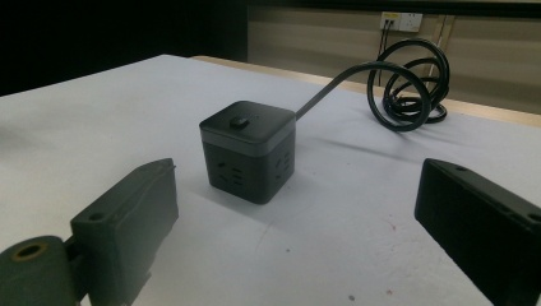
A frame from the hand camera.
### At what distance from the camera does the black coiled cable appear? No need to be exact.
13 inches

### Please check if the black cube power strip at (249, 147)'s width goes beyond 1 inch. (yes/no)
yes

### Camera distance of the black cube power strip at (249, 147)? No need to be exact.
7 inches

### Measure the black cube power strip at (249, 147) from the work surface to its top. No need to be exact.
2 inches

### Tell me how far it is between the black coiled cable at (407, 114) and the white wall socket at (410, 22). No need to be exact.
45 inches

